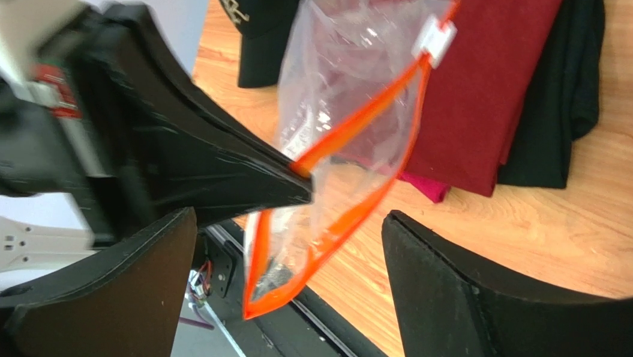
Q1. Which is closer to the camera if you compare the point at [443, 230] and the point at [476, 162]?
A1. point at [476, 162]

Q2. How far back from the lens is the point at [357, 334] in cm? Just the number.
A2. 42

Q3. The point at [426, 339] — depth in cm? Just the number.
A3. 11

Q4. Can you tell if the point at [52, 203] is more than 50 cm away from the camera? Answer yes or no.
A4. yes

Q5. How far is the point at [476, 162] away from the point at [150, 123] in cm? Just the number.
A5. 25

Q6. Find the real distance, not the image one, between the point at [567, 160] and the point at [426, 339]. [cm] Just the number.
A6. 23

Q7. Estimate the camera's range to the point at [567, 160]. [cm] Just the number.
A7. 28

